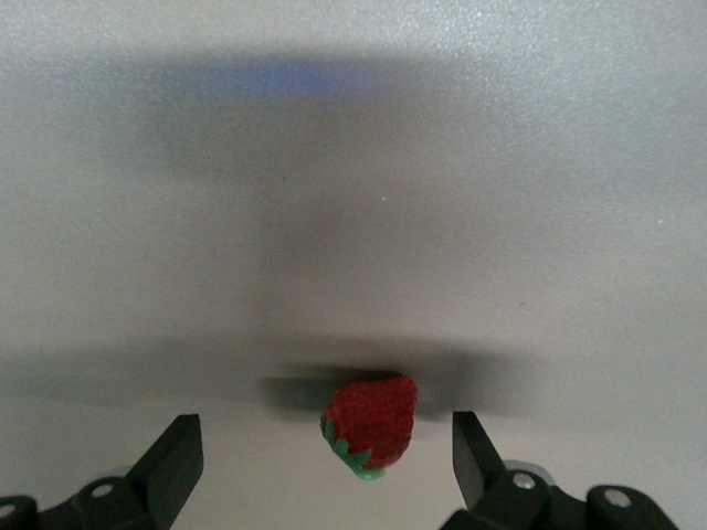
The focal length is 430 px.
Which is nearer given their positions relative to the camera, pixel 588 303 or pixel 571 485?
pixel 588 303

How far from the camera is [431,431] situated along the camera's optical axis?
0.550 feet

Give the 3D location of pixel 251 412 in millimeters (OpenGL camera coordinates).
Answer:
(-42, -58, -171)

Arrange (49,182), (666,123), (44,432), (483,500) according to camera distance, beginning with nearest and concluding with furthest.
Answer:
1. (483,500)
2. (666,123)
3. (49,182)
4. (44,432)

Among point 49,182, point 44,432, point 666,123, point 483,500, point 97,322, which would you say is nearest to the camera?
point 483,500

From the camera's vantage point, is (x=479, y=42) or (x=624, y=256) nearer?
(x=479, y=42)

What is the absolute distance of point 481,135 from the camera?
0.403 ft

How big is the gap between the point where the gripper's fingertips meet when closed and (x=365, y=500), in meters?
0.050

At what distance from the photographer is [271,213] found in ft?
0.450

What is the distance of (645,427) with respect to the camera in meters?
0.159

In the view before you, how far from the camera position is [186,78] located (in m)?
0.123

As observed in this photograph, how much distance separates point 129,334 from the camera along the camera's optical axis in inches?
6.31

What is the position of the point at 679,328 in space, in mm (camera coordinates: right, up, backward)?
(108, -21, -142)

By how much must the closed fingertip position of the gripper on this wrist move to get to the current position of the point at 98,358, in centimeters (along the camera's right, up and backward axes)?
(-9.0, 2.4, -0.3)

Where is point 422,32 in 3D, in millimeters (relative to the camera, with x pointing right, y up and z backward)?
(18, 63, -114)

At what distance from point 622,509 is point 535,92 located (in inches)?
4.10

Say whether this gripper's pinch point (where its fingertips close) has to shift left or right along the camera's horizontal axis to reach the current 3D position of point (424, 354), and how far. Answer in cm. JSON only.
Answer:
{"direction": "right", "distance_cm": 3.5}

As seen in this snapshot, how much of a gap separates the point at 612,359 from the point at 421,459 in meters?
0.083

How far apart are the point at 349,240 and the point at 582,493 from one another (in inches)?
5.68

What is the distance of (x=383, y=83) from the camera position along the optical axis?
0.119m

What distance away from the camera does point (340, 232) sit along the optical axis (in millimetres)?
138

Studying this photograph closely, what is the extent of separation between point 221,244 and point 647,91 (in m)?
0.133

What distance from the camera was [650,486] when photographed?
6.70 inches

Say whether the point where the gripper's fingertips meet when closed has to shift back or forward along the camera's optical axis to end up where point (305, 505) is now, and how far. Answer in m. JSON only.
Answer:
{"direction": "forward", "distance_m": 0.027}

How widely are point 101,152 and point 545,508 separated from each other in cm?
15.7

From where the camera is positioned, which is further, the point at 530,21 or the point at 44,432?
the point at 44,432

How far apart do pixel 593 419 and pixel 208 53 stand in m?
0.180
